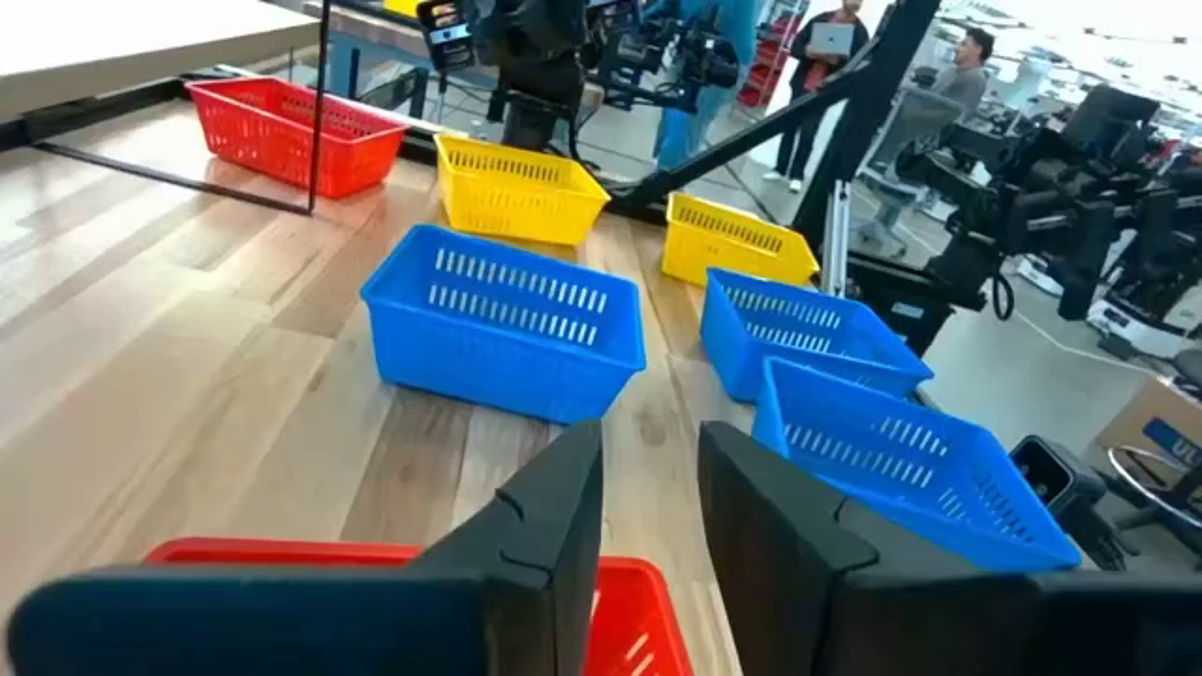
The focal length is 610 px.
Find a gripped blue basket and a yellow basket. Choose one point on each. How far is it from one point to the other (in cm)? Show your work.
Gripped blue basket: pixel (485, 353), depth ≈ 33.0 cm
Yellow basket: pixel (523, 196), depth ≈ 56.2 cm
Difference across the image ≈ 14.2 cm
Depth difference = 56.2 - 33.0 = 23.2 cm
Distance = sqrt(difference across the image^2 + depth difference^2) = sqrt(14.2^2 + 23.2^2) = 27.2 cm
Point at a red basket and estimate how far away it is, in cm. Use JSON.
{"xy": [635, 645], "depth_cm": 20.9}
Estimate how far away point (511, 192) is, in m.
0.56
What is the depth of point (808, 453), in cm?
40.6
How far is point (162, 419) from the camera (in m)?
0.28
